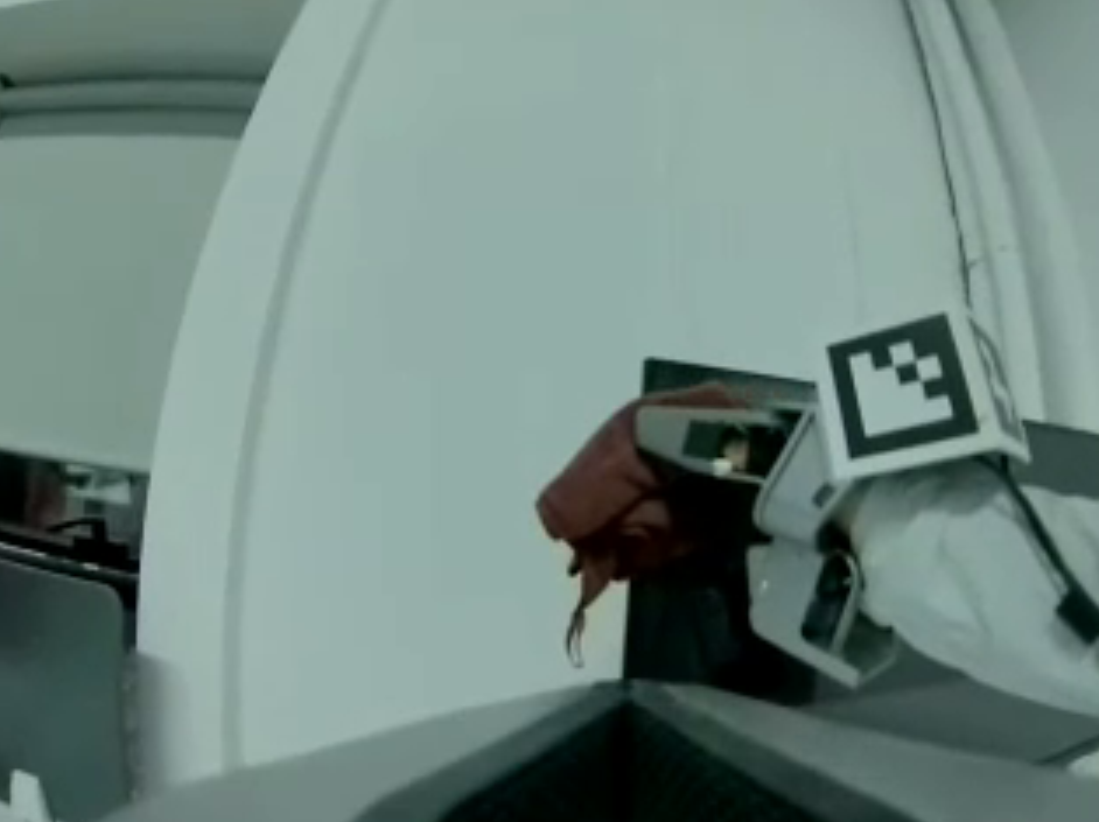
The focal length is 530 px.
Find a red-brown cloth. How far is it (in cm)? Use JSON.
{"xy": [607, 505], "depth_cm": 29.2}
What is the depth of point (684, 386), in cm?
34.2
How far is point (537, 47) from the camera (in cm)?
64.2
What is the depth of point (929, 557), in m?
0.190
